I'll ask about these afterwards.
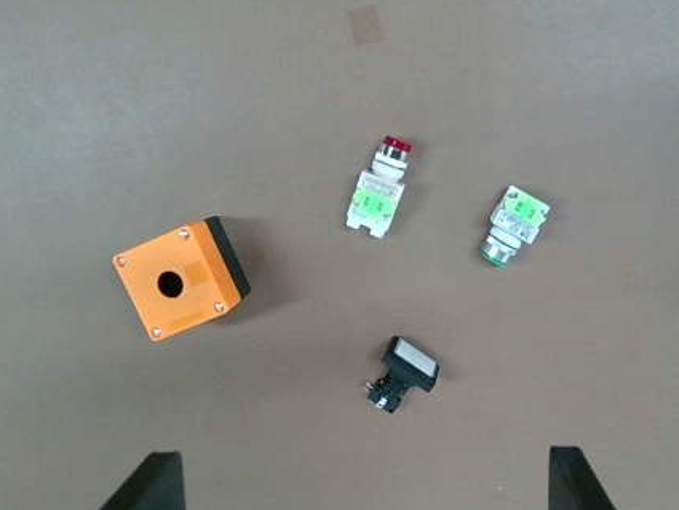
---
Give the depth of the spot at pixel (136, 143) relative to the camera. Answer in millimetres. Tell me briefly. It's roughly 559 millimetres from the lens.
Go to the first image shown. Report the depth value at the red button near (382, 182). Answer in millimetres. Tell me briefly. The red button near (382, 182) sits about 506 millimetres away.
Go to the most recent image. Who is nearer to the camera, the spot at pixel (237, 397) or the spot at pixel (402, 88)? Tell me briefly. The spot at pixel (402, 88) is the nearer one.
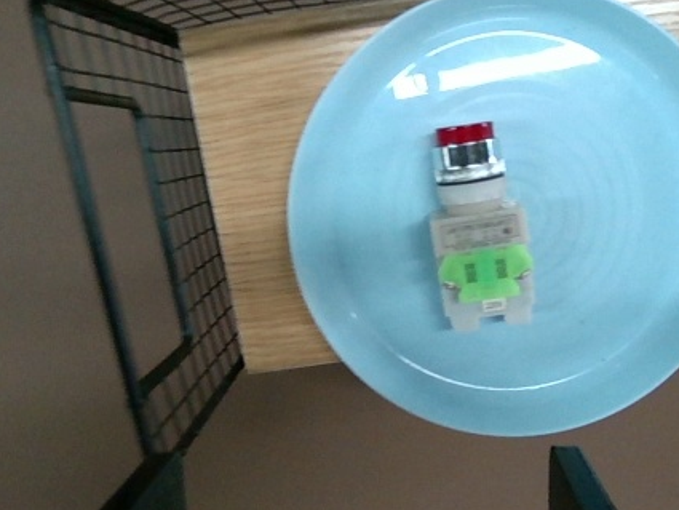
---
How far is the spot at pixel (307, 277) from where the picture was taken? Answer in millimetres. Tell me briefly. It's 256 millimetres away.
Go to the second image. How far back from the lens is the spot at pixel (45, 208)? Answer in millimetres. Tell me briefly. Roughly 454 millimetres from the viewpoint.
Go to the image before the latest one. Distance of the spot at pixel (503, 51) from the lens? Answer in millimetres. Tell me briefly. Depth: 494 millimetres.
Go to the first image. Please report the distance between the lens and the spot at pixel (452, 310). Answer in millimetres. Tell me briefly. Estimated at 546 millimetres.
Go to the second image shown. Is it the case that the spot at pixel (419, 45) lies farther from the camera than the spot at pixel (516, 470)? nope
